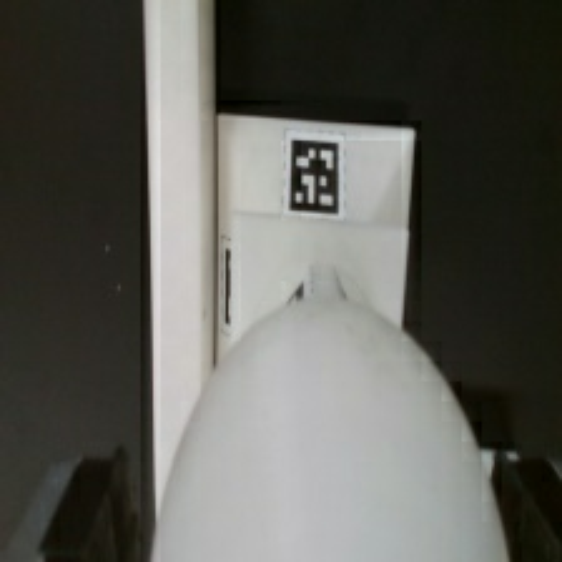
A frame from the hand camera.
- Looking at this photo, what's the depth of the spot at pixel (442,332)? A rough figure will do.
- Its depth is about 20 centimetres.
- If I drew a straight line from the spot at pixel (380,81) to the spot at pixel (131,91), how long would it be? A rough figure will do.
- Approximately 12 centimetres.
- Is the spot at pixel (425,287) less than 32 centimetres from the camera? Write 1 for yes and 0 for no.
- 1
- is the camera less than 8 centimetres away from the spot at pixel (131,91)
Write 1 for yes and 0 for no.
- 0
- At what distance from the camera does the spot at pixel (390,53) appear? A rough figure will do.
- 18 centimetres from the camera.
